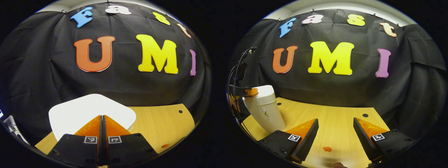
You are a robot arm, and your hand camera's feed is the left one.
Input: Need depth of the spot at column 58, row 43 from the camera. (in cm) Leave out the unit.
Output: 45.0
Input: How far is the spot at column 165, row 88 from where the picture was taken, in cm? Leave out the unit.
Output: 45.8
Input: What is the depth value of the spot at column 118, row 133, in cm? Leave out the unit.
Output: 8.1
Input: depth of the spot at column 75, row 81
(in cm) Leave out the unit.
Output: 53.1
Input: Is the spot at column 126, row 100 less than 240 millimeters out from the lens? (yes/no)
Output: No.
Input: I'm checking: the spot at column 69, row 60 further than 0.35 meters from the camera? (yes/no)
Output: Yes.
